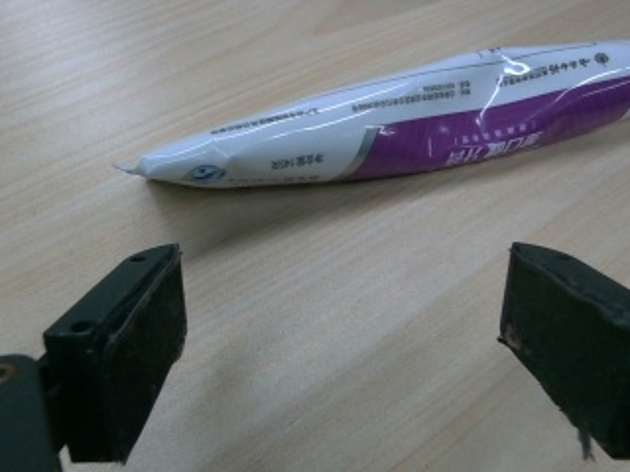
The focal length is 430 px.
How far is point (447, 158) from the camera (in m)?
0.150
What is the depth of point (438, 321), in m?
0.128
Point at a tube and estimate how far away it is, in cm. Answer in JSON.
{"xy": [416, 117], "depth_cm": 14.1}
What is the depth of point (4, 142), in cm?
16.5
